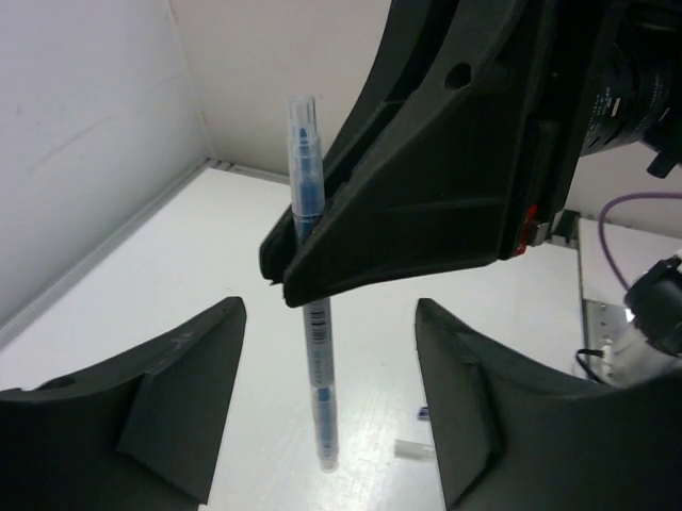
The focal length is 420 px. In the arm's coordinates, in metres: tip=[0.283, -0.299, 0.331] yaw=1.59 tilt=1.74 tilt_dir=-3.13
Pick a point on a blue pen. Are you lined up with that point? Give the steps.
Blue pen: pixel (306, 175)
Where the gripper would land if lowered straight down: (327, 306)
Gap right in the picture ≈ -0.005 m
Gap up in the picture ≈ 0.005 m
Picture right, in the arm's axes = (cos(yaw), sin(yaw)) = (cos(1.59), sin(1.59)) = (-0.019, 1.000)
Picture up, in the arm's axes = (-sin(yaw), cos(yaw)) = (-1.000, -0.019)
Move = gap right × picture right + gap up × picture up = -0.005 × (-0.019, 1.000) + 0.005 × (-1.000, -0.019) = (-0.005, -0.005) m
Target = tip + move = (0.283, -0.299) + (-0.005, -0.005) = (0.278, -0.304) m
Distance to move = √((-0.005)² + (-0.005)²) = 0.007 m
Lined up (within 0.02 m)? 0.007 < 0.02, so yes
